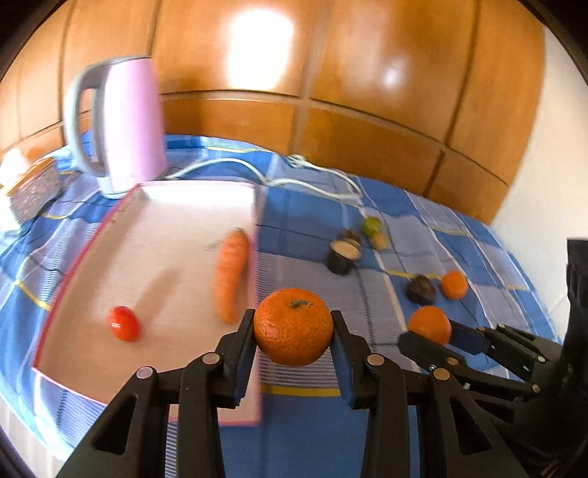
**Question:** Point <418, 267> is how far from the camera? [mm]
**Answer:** 292 millimetres

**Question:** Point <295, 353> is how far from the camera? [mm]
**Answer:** 92 millimetres

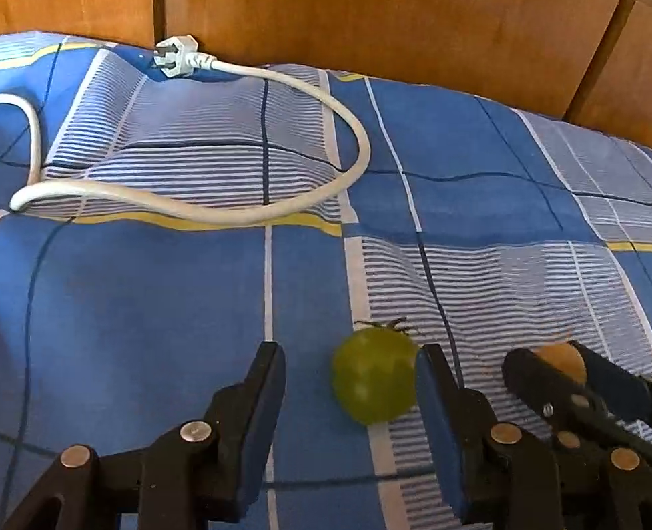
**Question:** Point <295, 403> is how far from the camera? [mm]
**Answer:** 136 millimetres

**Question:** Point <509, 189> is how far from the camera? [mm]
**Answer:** 223 millimetres

